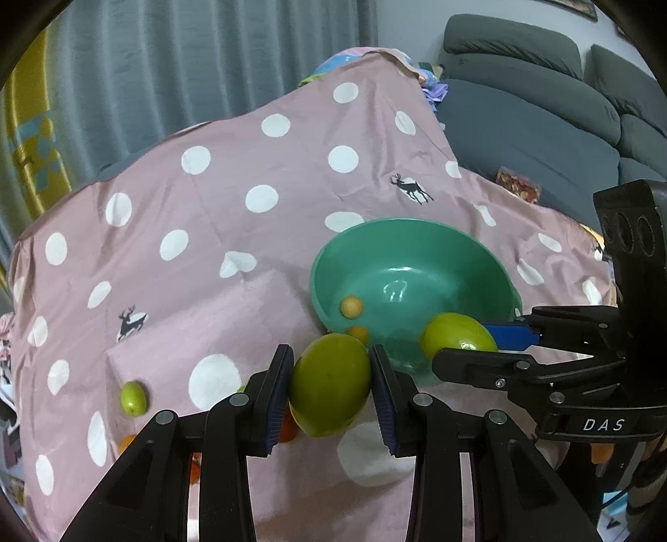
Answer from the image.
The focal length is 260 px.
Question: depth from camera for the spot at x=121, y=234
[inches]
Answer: 15.7

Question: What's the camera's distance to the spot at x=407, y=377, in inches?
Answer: 3.6

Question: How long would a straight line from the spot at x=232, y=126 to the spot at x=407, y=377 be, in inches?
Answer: 24.3

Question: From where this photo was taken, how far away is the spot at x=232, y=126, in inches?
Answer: 18.9

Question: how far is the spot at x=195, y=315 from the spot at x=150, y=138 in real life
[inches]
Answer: 31.0

